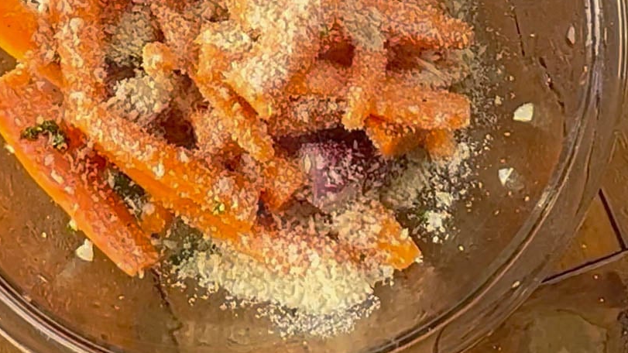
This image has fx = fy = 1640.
The carrot fry at column 303, row 5 lies at roughly 515 mm from the camera.
The depth of the chopped parsley at column 47, row 131 is 540 mm.
Seen from the camera, the point at column 320, row 258 lies at a depth of 545 mm.
The distance from the camera to the point at column 219, row 287 is 567 mm.
Looking through the camera, the point at column 499, row 265 is about 560 mm away.
The estimated depth of the point at column 355, row 77 from the camera is 523 mm.
